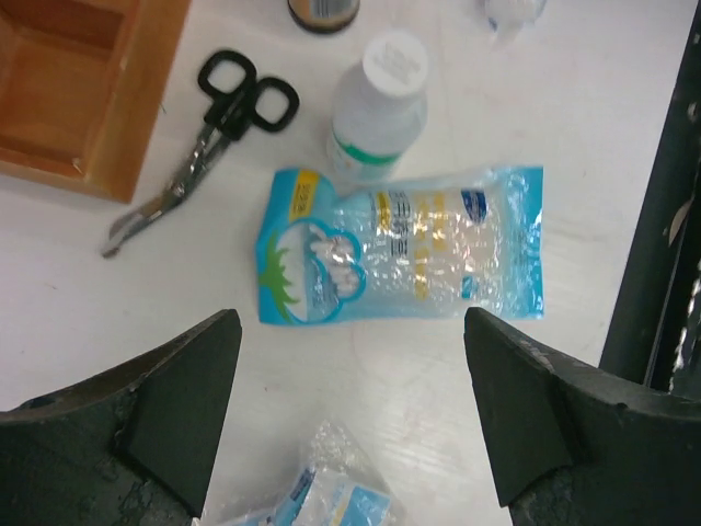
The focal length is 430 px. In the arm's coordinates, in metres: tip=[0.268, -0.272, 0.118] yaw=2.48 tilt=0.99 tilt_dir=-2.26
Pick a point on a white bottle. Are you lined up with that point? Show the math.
White bottle: at (378, 110)
Where the gripper would land, going straight down: (344, 314)
Gap right in the image ≈ 0.013 m
Gap up in the image ≈ 0.085 m
Image right, in the arm's axes = (cos(yaw), sin(yaw)) = (cos(2.48), sin(2.48)) = (-0.789, 0.614)
Image up, in the arm's axes = (-sin(yaw), cos(yaw)) = (-0.614, -0.789)
Move = gap right × image right + gap up × image up = 0.013 × (-0.789, 0.614) + 0.085 × (-0.614, -0.789) = (-0.062, -0.059) m
Goal = tip + move = (0.268, -0.272) + (-0.062, -0.059) = (0.206, -0.331) m
Distance to move = √((-0.062)² + (-0.059)²) = 0.086 m
Lined up (within 0.02 m)? 0.086 ≥ 0.02, so no
